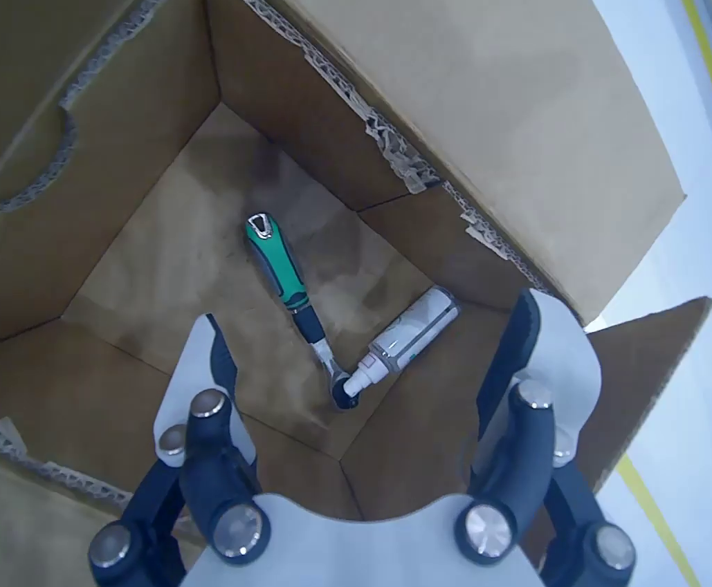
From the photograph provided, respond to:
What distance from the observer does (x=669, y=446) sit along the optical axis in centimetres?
165.9

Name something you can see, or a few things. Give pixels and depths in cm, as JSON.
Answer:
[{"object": "green-handled ratchet", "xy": [284, 275], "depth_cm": 29.6}, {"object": "cardboard box", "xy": [272, 80], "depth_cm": 20.1}, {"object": "small white bottle", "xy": [414, 332], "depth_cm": 32.4}]

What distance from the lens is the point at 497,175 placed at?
0.604 feet

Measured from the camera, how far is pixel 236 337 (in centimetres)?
31.6

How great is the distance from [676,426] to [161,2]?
8.243 feet

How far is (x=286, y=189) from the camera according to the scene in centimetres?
30.8

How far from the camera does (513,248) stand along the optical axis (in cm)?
20.2

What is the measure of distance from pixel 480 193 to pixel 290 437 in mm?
291

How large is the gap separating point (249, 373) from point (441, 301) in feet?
0.648

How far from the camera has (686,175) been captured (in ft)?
4.516

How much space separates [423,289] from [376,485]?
0.190 m

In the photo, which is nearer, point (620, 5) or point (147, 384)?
point (147, 384)

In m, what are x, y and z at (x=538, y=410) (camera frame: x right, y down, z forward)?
(0.042, 0.028, 0.075)

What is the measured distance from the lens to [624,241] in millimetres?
217

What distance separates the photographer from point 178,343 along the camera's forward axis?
302mm

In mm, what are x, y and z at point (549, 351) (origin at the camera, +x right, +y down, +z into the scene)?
(52, 17, 88)

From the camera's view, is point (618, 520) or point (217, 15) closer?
point (217, 15)
